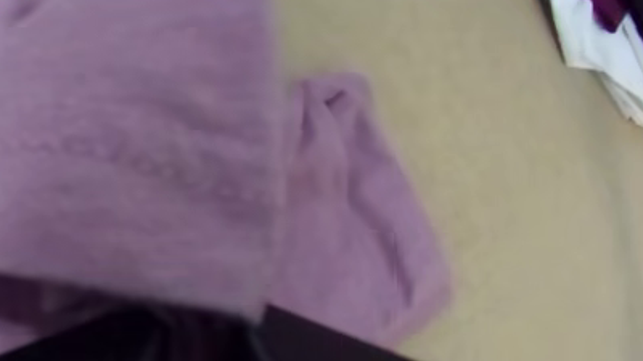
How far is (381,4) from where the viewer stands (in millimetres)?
316

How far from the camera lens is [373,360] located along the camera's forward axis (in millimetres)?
68

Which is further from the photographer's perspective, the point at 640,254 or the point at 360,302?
the point at 640,254

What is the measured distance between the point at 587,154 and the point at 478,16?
15.7 centimetres

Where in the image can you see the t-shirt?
(127, 138)

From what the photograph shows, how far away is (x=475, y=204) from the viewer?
1.064 ft

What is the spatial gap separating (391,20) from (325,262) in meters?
0.163

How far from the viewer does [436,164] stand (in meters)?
0.311

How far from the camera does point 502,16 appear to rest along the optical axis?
397mm

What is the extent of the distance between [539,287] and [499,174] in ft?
0.270

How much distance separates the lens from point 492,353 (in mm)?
309

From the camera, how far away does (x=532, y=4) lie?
1.427ft

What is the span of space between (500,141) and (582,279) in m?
0.135

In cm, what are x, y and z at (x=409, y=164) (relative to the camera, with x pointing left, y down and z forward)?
(-4.8, -0.8, 29.7)

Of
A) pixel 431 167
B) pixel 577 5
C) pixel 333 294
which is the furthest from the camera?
pixel 577 5

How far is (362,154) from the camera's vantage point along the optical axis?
0.787 ft

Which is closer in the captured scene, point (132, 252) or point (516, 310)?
point (132, 252)

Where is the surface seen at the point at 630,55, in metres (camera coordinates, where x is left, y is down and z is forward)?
(-0.291, -0.109, 0.446)
